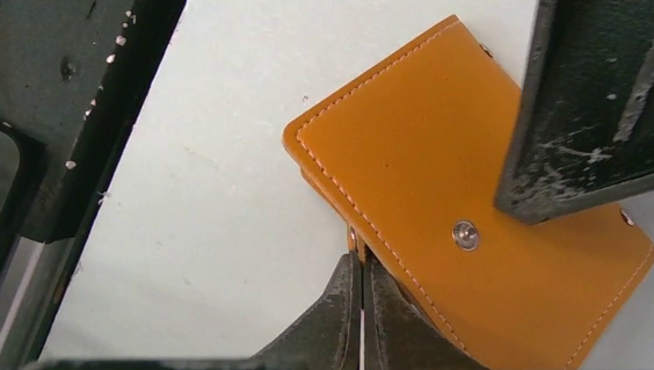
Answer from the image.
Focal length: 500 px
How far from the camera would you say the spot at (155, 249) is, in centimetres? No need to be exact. It's 19 centimetres away.
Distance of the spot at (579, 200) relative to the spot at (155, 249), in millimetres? They're about 142 millimetres apart.
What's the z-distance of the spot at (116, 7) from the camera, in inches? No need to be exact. It's about 7 inches away.
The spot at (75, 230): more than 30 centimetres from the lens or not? No
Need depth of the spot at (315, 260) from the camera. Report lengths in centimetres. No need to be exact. The depth is 18 centimetres.
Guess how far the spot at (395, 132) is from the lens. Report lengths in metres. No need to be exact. Somewhere near 0.13 metres.
